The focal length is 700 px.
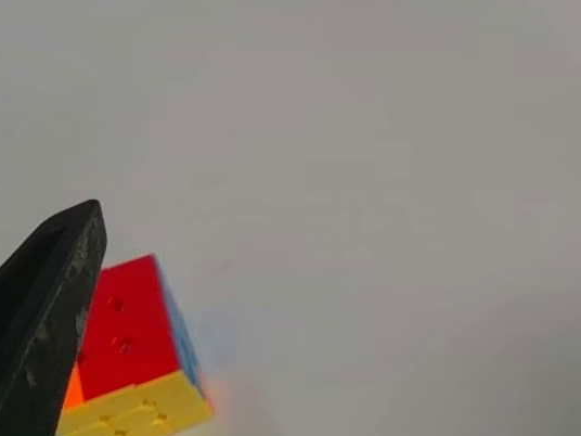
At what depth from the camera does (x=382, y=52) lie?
41.4 cm

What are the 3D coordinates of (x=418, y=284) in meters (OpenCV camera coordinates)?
(0.060, 0.031, 0.325)

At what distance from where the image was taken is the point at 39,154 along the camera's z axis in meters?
0.404

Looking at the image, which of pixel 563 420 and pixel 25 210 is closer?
pixel 563 420

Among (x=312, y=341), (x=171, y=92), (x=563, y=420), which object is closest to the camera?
(x=563, y=420)

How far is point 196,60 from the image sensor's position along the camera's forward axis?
431mm

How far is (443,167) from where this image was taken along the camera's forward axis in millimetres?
361

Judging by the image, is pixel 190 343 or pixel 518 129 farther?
pixel 518 129

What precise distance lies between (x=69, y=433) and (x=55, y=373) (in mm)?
185

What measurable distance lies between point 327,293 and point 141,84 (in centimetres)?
18.7

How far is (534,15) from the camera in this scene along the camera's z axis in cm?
41.5

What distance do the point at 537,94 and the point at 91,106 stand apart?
0.843 ft

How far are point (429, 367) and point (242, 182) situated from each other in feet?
0.456

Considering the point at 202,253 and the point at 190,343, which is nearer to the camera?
the point at 190,343

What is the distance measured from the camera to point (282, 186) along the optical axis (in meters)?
0.368

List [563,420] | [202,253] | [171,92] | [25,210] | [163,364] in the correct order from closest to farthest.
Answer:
[163,364] → [563,420] → [202,253] → [25,210] → [171,92]

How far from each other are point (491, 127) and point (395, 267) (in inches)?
3.94

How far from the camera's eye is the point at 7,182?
0.395 meters

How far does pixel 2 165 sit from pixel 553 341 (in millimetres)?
308

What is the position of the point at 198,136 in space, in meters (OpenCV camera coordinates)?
(-0.051, -0.046, 0.396)

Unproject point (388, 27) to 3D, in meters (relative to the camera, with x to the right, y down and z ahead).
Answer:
(0.060, -0.115, 0.426)

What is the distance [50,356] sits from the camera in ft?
0.308

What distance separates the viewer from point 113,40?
452 mm
